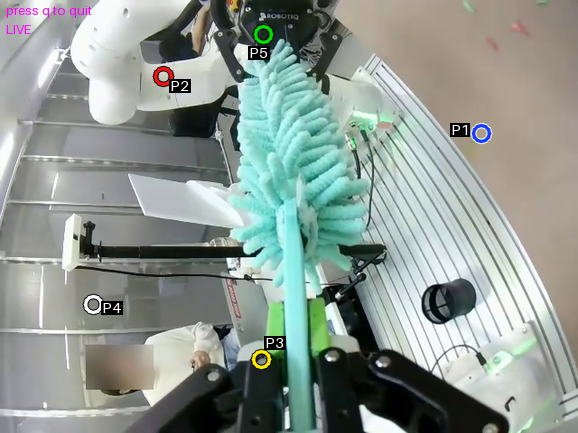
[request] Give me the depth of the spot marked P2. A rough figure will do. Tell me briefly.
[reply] 23 inches.
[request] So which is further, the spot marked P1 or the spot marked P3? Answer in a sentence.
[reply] That's the spot marked P1.
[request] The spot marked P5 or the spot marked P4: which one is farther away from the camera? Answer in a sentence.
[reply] The spot marked P4, it's more distant.
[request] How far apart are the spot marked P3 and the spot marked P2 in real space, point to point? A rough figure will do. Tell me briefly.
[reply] 26 inches
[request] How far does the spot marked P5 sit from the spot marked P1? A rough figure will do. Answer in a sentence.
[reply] I'd say 15 inches.
